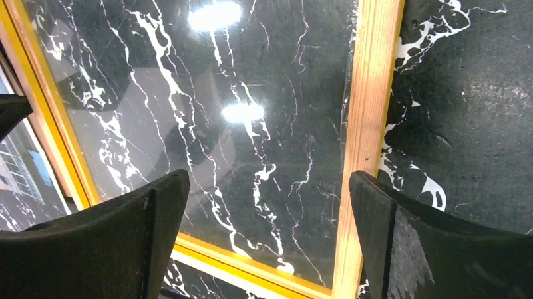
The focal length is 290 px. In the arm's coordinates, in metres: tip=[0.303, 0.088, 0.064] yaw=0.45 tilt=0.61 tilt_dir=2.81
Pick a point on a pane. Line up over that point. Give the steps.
Pane: pixel (200, 76)
Going straight down, the gripper lands at: (304, 138)
Gap right in the image ≈ -0.081 m
Gap up in the image ≈ 0.033 m
Image right, in the arm's axes = (cos(yaw), sin(yaw)) = (cos(0.45), sin(0.45)) = (0.900, 0.435)
Image up, in the arm's axes = (-sin(yaw), cos(yaw)) = (-0.435, 0.900)
Move = gap right * image right + gap up * image up = -0.081 * (0.900, 0.435) + 0.033 * (-0.435, 0.900) = (-0.087, -0.006) m
New position = tip + move = (0.303, 0.088) + (-0.087, -0.006) = (0.216, 0.082) m
Length of the move = sqrt((-0.087)^2 + (-0.006)^2) = 0.087 m
Lined up before the move (within 0.02 m)? 0.087 >= 0.02, so no
